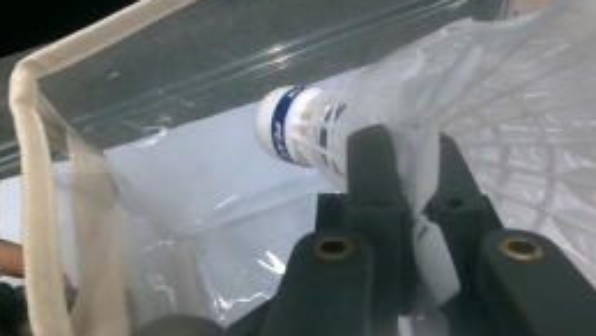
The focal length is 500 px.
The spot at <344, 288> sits 6cm from the camera.
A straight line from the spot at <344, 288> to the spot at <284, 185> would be 33cm long.
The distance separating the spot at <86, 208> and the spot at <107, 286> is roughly 3cm.
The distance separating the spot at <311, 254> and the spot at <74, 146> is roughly 17cm.
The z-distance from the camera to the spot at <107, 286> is 18cm.
